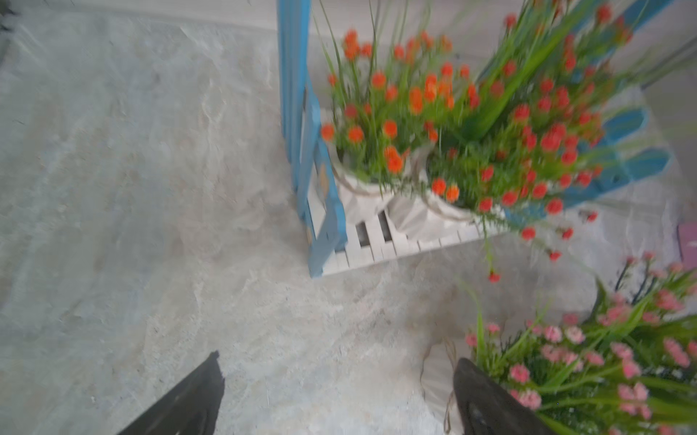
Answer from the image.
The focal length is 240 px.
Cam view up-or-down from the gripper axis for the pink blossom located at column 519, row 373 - Down.
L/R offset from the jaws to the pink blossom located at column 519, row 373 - 5 inches right.
